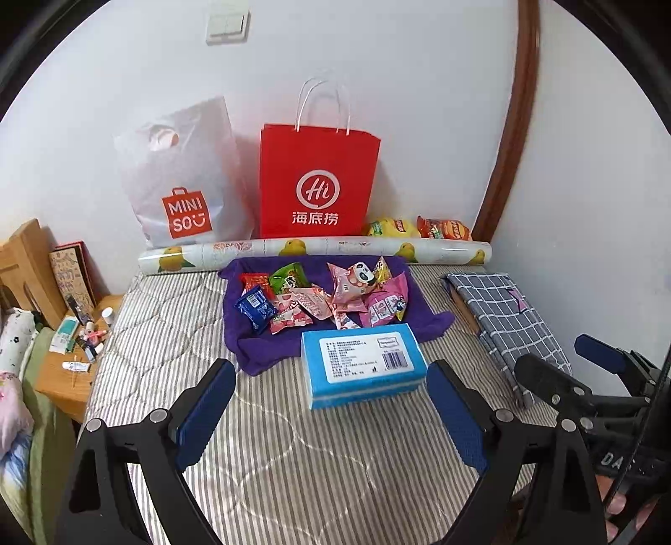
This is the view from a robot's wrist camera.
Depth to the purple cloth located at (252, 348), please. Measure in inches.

13.1 inches

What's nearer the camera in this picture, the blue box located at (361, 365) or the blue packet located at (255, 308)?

The blue box

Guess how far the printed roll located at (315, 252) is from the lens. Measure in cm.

51.0 centimetres

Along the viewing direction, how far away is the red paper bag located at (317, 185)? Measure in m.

0.471 metres

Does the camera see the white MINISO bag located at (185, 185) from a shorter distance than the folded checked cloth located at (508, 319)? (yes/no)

Yes

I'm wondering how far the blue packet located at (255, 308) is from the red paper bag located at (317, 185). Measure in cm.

26.4 centimetres

